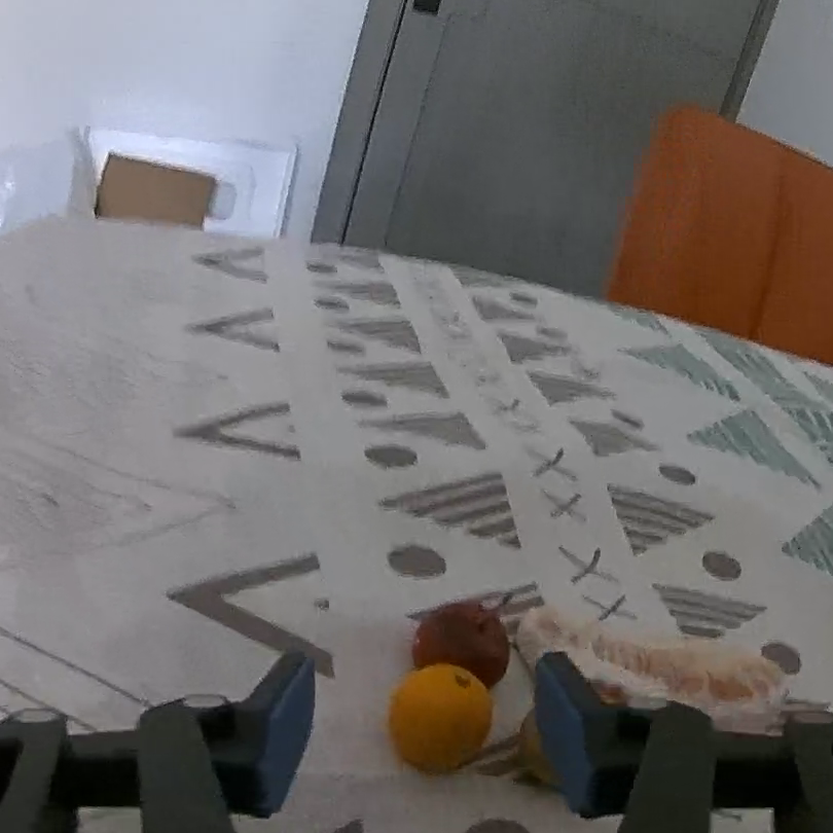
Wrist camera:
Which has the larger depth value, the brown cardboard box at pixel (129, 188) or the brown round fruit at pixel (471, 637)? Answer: the brown cardboard box
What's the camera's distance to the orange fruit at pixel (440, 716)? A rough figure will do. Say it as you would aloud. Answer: seventeen centimetres
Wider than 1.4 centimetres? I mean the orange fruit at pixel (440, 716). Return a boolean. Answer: true
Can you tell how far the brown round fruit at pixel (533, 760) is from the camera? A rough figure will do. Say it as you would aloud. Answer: eighteen centimetres
